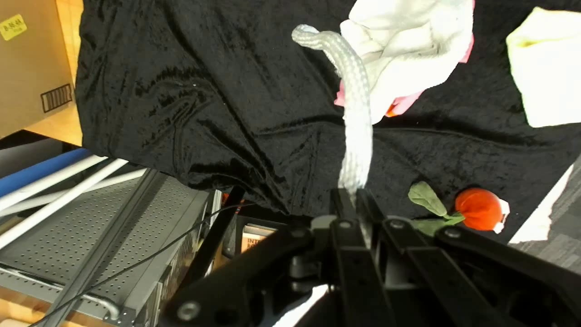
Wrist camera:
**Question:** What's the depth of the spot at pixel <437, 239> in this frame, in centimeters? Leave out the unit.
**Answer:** 12

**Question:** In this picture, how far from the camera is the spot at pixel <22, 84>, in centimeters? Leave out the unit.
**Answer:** 57

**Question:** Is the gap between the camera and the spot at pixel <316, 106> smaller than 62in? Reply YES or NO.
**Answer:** YES

